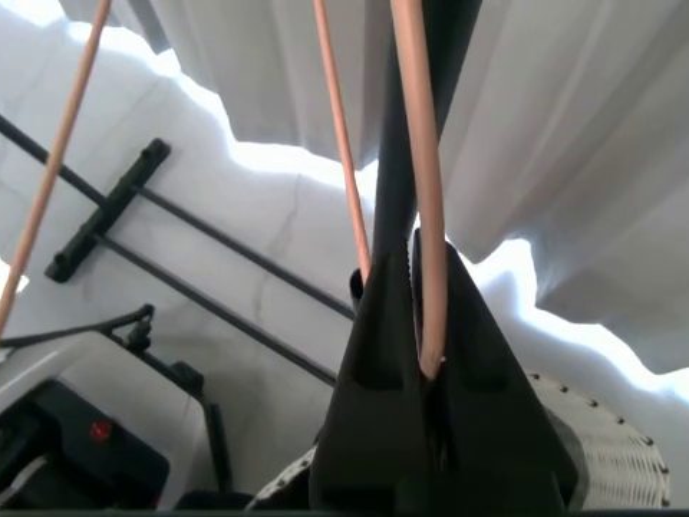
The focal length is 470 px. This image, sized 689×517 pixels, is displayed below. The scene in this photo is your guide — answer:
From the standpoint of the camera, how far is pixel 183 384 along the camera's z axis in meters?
0.812

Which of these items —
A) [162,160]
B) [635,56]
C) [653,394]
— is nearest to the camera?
[635,56]

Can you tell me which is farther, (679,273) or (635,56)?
(679,273)

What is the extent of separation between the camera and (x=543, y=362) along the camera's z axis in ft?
3.268

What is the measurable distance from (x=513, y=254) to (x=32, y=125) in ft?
3.988

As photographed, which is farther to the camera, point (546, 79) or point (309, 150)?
point (309, 150)

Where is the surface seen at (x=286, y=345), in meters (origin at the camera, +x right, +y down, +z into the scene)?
(-0.128, 0.191, 1.028)

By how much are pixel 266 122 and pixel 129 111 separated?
1.303 ft

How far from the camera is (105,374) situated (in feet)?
2.606

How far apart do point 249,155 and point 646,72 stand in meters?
0.895

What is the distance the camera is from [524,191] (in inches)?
27.03

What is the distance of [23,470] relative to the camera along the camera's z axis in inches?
30.01

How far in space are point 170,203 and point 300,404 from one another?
0.563 metres

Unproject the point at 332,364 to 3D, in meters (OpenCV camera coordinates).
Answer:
(-0.026, 0.230, 1.011)

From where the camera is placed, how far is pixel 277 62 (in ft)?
2.733

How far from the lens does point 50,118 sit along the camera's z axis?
1184 mm

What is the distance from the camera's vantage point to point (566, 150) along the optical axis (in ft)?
1.868

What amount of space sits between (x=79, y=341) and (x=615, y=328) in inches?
39.70

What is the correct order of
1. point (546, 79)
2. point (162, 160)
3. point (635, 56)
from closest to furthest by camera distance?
point (635, 56), point (546, 79), point (162, 160)

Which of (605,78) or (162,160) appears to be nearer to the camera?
(605,78)

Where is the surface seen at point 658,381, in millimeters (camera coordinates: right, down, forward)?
(698, 274, 979)

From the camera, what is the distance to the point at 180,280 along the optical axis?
107.7cm

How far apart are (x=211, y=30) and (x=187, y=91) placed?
14.50 inches
